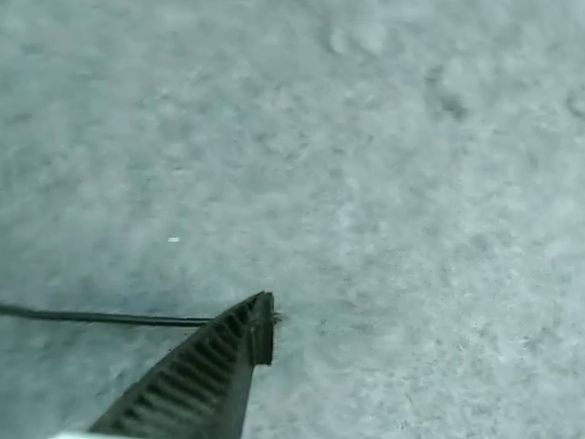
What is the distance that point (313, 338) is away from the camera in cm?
17.3

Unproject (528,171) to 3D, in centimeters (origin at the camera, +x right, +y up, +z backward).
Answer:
(9.5, 1.9, -17.7)

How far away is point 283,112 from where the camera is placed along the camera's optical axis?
17.3 centimetres

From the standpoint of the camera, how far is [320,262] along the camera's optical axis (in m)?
0.174

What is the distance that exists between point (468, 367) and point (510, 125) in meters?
0.098

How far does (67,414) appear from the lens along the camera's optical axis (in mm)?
169

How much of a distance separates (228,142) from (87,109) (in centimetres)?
5.3

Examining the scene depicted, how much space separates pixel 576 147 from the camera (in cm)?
17.7

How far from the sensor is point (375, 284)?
0.174m

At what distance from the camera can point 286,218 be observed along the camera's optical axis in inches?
6.83

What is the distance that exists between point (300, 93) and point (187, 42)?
1.85 inches

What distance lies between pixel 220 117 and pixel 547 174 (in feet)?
0.433

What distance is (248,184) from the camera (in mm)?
173

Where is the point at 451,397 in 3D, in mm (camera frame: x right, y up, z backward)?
(63, -71, -175)
